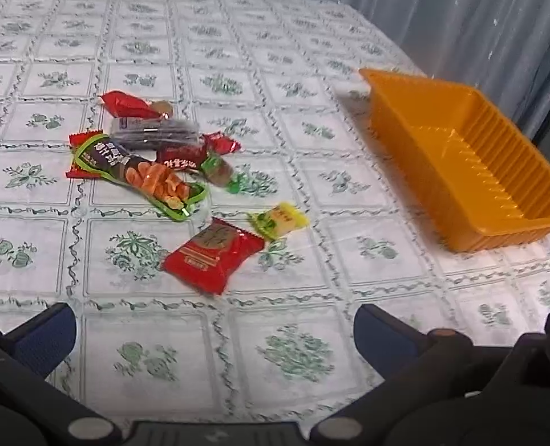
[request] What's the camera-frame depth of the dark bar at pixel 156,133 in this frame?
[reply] roughly 377 millimeters
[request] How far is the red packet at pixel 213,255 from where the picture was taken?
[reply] roughly 291 millimeters
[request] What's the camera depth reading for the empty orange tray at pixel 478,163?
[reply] roughly 539 millimeters
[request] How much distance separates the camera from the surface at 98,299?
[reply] roughly 275 millimeters
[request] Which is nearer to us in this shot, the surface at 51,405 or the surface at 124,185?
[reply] the surface at 51,405
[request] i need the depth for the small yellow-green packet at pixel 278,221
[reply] roughly 357 millimeters
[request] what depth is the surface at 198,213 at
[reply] roughly 354 millimeters
